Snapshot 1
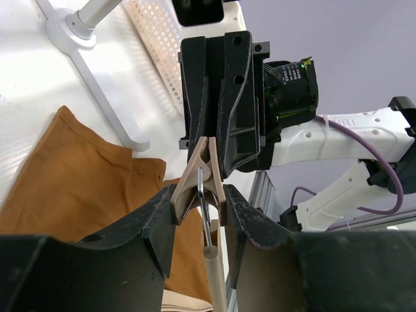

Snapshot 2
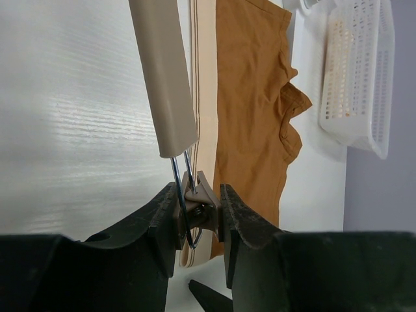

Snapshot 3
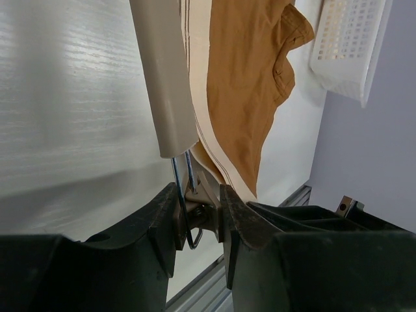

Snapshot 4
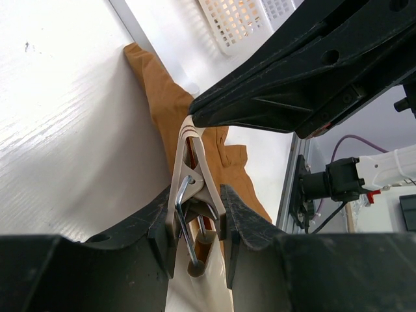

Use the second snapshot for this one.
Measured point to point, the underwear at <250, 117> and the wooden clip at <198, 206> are 221 millimeters apart.
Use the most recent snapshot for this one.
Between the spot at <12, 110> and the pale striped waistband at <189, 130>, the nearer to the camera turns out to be the pale striped waistband at <189, 130>.
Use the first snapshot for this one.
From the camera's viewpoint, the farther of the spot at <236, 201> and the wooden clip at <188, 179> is the wooden clip at <188, 179>.
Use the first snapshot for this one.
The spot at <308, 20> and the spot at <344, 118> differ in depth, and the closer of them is the spot at <344, 118>.
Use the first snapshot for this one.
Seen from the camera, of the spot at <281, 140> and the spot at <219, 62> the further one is the spot at <281, 140>.
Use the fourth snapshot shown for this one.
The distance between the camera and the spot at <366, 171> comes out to 495 millimeters.
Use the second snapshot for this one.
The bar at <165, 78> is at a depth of 101 millimeters.
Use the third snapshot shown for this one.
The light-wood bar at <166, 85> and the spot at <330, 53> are 463 millimeters apart.
